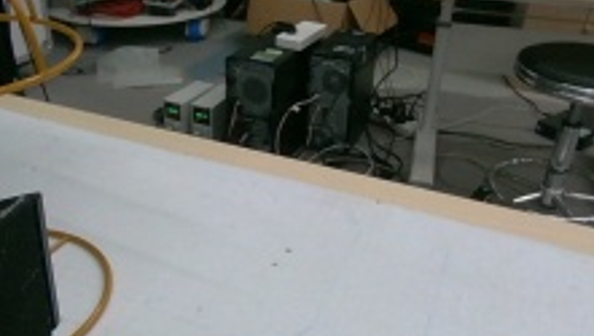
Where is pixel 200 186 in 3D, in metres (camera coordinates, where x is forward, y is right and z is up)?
(0.541, -0.091, -0.018)

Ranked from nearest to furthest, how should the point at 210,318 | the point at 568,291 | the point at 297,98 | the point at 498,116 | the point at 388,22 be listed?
the point at 210,318
the point at 568,291
the point at 297,98
the point at 498,116
the point at 388,22

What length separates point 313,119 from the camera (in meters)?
1.93

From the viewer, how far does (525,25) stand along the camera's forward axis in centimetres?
238.6

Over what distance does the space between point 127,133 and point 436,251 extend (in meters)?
0.36

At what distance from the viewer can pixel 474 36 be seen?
213.3cm

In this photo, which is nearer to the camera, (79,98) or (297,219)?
(297,219)

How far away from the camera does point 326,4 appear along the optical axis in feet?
8.77

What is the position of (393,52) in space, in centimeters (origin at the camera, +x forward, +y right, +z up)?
(287.3, 46.4, 55.9)

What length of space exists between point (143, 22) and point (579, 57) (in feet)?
6.96

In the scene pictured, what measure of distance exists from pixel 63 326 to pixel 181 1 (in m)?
2.90

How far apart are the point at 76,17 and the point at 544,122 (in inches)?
89.11

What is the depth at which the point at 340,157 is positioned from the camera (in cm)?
192.3

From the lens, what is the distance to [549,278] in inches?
17.71

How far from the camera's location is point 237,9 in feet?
11.07

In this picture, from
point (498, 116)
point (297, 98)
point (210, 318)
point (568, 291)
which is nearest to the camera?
point (210, 318)

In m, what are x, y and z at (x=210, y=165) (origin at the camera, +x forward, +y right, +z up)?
(0.575, -0.085, 0.003)

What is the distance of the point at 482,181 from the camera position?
184.8cm

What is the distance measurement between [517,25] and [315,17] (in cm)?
86.3

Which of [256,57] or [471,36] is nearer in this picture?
[256,57]

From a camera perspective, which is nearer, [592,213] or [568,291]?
[568,291]

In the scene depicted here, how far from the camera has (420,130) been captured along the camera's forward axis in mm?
1999

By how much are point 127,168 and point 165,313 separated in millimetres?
213
